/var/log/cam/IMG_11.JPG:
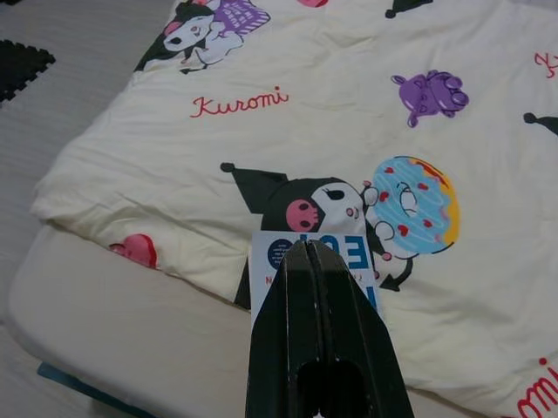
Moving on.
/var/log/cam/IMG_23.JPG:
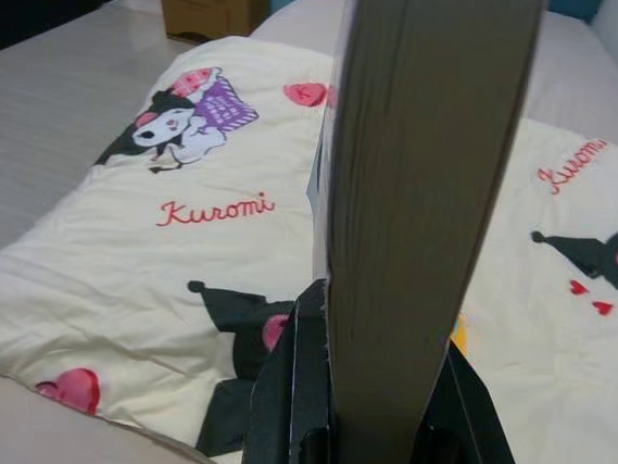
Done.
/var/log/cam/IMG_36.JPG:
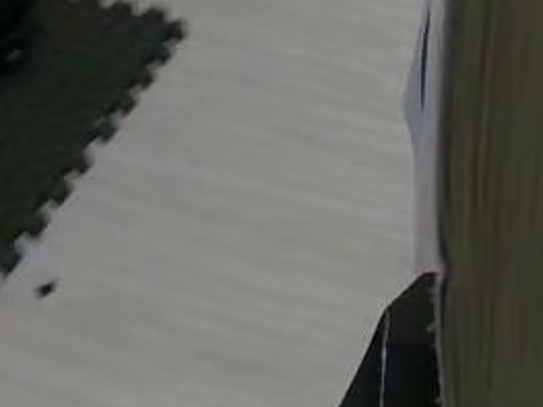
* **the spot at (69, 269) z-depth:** 98.7 centimetres
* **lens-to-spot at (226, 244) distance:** 98.5 centimetres
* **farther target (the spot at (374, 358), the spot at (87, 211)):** the spot at (87, 211)
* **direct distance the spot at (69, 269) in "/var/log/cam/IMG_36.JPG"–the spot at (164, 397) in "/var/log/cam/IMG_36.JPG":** 19.5 centimetres
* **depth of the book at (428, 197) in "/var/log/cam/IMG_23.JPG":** 5.5 centimetres
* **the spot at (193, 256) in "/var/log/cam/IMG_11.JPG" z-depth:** 42.3 centimetres
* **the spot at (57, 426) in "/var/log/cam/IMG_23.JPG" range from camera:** 42.5 centimetres
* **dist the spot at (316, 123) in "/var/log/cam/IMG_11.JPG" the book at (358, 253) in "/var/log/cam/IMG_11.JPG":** 20.0 centimetres
